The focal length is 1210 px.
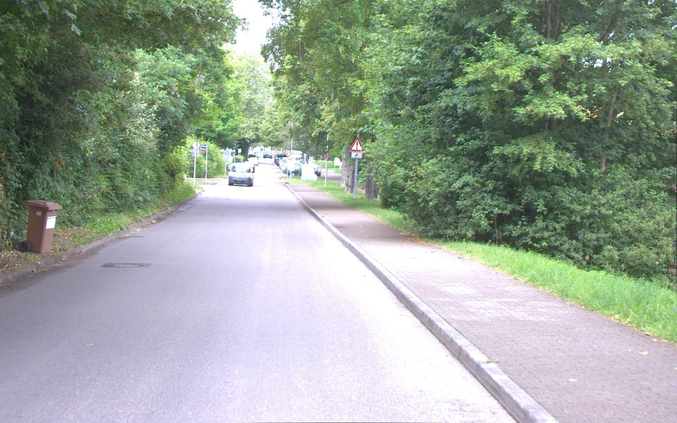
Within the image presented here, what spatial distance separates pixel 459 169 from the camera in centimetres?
2881

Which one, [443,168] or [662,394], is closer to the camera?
[662,394]

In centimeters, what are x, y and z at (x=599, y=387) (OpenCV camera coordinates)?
(190, 129, 869)

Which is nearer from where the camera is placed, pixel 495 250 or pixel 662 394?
pixel 662 394

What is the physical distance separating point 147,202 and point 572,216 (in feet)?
56.4

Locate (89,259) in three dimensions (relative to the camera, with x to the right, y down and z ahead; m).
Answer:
(-4.46, 0.94, 21.85)

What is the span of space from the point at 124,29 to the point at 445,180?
1020cm

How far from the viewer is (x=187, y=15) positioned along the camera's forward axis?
60.0 feet

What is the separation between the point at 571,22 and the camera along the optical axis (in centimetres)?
2792

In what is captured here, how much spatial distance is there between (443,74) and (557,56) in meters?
3.51

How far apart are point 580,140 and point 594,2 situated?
188 inches

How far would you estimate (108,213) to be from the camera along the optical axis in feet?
104

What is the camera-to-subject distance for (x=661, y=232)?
2728 cm

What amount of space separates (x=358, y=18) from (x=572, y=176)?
2139cm

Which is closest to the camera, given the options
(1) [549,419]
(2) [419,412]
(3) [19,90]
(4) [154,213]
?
(1) [549,419]

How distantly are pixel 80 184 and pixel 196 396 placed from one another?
18848 millimetres

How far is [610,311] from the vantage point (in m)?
13.7

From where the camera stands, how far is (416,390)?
9.18 m

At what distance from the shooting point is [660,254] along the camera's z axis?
88.1 ft

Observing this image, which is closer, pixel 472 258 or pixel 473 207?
pixel 472 258

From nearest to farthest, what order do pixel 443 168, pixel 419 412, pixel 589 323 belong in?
pixel 419 412
pixel 589 323
pixel 443 168

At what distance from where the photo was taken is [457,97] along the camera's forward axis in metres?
27.7

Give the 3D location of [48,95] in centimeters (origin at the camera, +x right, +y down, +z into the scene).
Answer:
(-454, -175, 1903)
